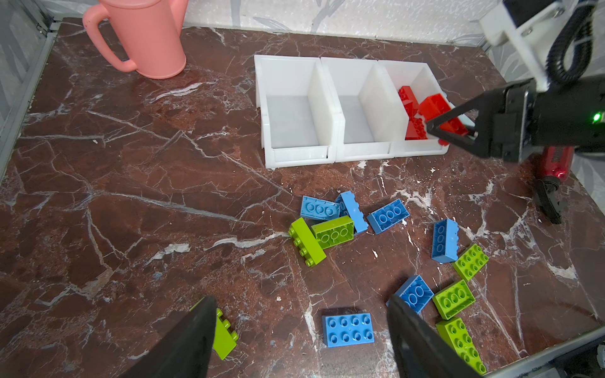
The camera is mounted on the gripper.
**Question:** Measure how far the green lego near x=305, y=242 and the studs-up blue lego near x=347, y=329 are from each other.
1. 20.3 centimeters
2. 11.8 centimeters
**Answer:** 2

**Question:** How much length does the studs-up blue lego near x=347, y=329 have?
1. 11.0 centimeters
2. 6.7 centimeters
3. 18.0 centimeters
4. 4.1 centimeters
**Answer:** 2

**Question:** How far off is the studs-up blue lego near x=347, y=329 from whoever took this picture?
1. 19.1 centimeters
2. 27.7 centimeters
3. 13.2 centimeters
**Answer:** 2

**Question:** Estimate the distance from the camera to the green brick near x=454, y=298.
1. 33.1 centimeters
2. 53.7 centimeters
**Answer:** 1

